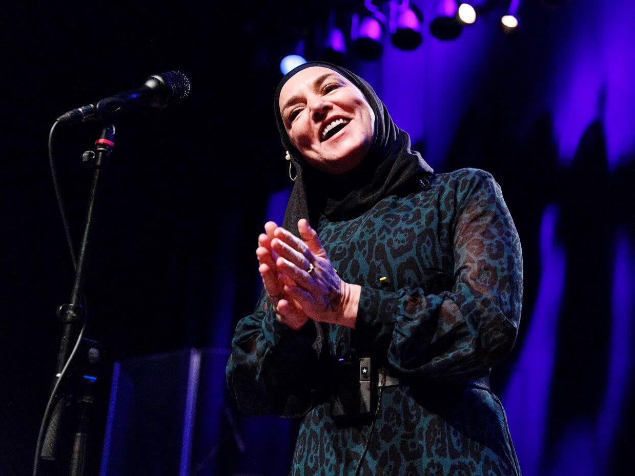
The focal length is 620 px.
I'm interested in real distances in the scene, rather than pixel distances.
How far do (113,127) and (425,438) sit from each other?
119 cm

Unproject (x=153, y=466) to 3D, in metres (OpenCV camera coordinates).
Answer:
(-0.92, 1.29, 3.49)

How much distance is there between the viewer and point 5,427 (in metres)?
2.98

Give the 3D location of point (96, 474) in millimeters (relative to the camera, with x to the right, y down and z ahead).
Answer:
(-1219, 1307, 3420)

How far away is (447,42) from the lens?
351cm

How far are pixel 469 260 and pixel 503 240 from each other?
3.3 inches

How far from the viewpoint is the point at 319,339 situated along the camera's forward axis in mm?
1294

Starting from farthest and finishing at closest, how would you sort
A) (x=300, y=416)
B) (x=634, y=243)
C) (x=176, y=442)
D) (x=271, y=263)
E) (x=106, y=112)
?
(x=176, y=442) → (x=634, y=243) → (x=106, y=112) → (x=300, y=416) → (x=271, y=263)

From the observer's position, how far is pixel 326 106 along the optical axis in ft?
5.21

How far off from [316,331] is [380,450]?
0.27 metres

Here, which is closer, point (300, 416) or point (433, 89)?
point (300, 416)

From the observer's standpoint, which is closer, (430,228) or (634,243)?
(430,228)

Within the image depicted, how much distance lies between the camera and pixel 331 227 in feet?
5.06

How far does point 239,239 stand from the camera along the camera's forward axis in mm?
4045

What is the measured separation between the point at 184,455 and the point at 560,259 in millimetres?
2241

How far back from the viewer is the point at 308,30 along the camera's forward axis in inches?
157

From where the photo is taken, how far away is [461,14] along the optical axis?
3442 millimetres

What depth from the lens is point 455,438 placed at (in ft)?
3.68

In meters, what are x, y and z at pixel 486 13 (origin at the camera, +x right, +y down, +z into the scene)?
(0.93, -1.23, 3.39)

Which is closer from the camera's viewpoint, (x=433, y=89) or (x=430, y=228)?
(x=430, y=228)

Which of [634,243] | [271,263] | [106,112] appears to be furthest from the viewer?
[634,243]

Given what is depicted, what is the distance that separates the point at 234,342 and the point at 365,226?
1.29 ft

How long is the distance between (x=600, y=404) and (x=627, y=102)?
4.48 feet
